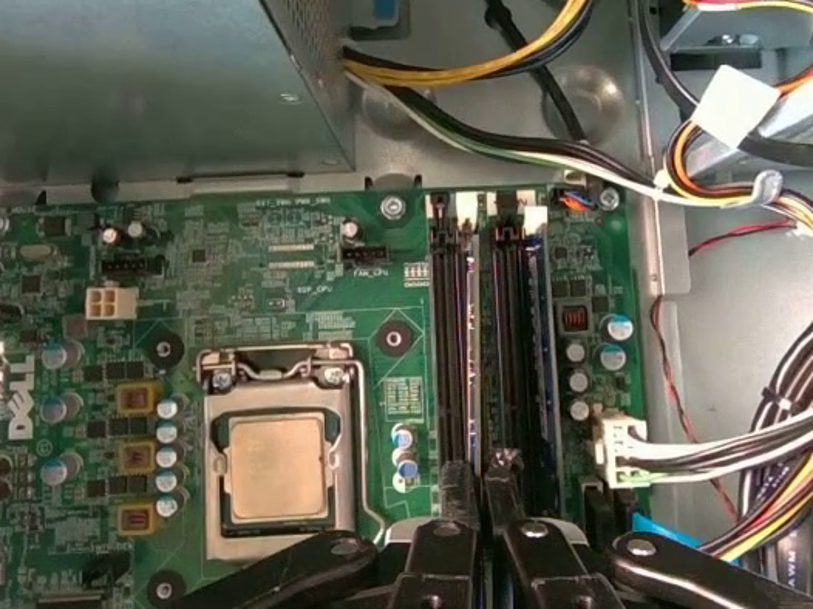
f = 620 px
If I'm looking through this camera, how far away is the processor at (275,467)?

19.1 centimetres

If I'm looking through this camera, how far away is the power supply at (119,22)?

10.1 centimetres

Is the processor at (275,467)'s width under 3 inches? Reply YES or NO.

YES

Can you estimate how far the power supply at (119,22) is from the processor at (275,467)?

13.9 centimetres

